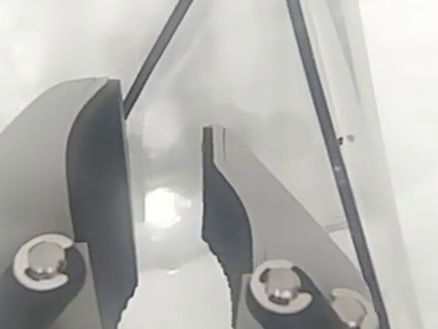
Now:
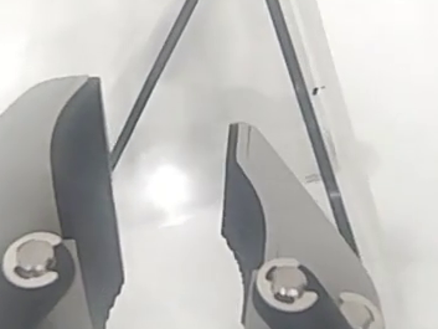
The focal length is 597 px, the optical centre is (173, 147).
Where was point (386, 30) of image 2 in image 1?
[420, 85]
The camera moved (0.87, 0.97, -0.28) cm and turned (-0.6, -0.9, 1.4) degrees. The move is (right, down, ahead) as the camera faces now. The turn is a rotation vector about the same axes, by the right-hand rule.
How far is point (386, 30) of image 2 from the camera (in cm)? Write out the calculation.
Match in image 1: (420, 85)
Lens distortion: small
Corrected for the turn = (420, 85) rotated by (0.6, 0.9, -1.4) degrees = (430, 72)
Shift in x = 430 - 386 = 44 px
Pixels from centre = 430 - 173 = 257 px
Depth = (focal length * move right - pixels from centre * move ahead) / shift = (597 * 0.87 - 257 * (-0.28)) / 44 = (519.39 - (-71.96)) / 44 = 591.35 / 44 = 13.4 cm
